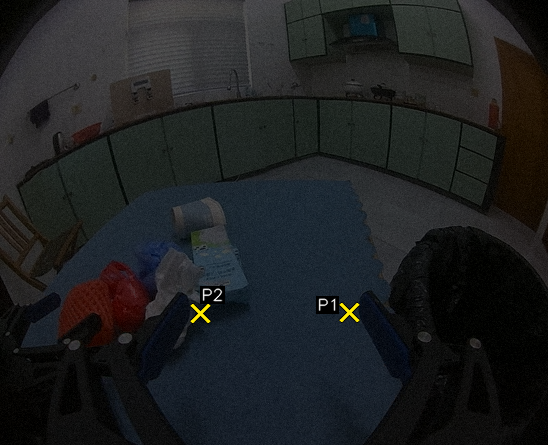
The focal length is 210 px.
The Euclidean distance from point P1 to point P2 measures 15.2 centimeters.
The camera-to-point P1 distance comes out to 18.7 centimeters.
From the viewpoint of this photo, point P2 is 19.9 centimeters away.
